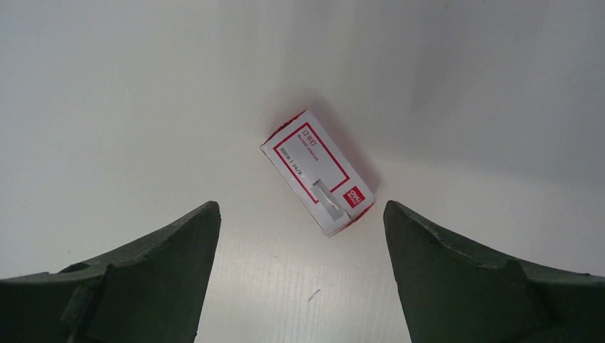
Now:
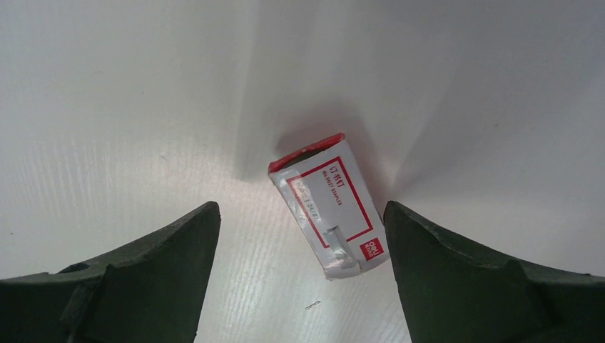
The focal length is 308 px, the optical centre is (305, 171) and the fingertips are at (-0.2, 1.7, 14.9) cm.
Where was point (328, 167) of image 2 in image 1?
[301, 131]
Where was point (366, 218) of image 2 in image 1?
[341, 169]
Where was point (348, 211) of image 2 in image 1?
[325, 164]
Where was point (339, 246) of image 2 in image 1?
[326, 199]
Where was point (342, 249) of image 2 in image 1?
[329, 200]
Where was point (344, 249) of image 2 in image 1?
[330, 200]
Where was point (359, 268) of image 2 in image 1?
[347, 216]
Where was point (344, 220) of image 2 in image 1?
[323, 173]
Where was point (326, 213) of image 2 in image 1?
[308, 169]
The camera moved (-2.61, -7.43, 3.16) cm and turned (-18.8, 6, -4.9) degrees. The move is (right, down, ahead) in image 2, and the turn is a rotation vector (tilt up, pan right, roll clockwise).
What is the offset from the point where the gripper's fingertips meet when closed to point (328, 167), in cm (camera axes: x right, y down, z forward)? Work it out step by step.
Match in image 1: (301, 131)
Lens distortion: small
Corrected for the turn = (301, 131) rotated by (18.8, -6, 4.9) degrees = (275, 17)
Parallax in y = 17 - 167 = -150 px
Pixels from centre = 17 - 171 = -154 px
Depth = (focal length × move down - pixels from centre × move ahead) / parallax = (308 × (-7.43) - (-154) × 3.16) / (-150) = (-2288.44 - (-486.64)) / (-150) = -1801.8 / (-150) = 12.0 cm
Right of the camera = (x - centre x) × depth / focal length = (328 - 305) × 12.0 / 308 = 0.9 cm
Down from the camera = (y - centre y) × depth / focal length = (167 - 171) × 12.0 / 308 = -0.2 cm
Offset = (right, down, depth) - fingertips = (0.9, -0.2, 12.0) - (-0.2, 1.7, 14.9) = (1.1, -1.9, -2.9) cm
Between the fingers? no
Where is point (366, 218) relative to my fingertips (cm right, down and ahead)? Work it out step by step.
Match in image 1: (341, 169)
Lens distortion: small
Corrected for the turn = (341, 169) rotated by (18.8, -6, 4.9) degrees = (314, 66)
Parallax in y = 66 - 218 = -152 px
Pixels from centre = 66 - 171 = -105 px
Depth = (focal length × move down - pixels from centre × move ahead) / parallax = (308 × (-7.43) - (-105) × 3.16) / (-152) = (-2288.44 - (-331.8)) / (-152) = -1956.64 / (-152) = 12.9 cm
Right of the camera = (x - centre x) × depth / focal length = (366 - 305) × 12.9 / 308 = 2.6 cm
Down from the camera = (y - centre y) × depth / focal length = (218 - 171) × 12.9 / 308 = 2.0 cm
Offset = (right, down, depth) - fingertips = (2.6, 2.0, 12.9) - (-0.2, 1.7, 14.9) = (2.8, 0.3, -2.0) cm
Between the fingers? maybe
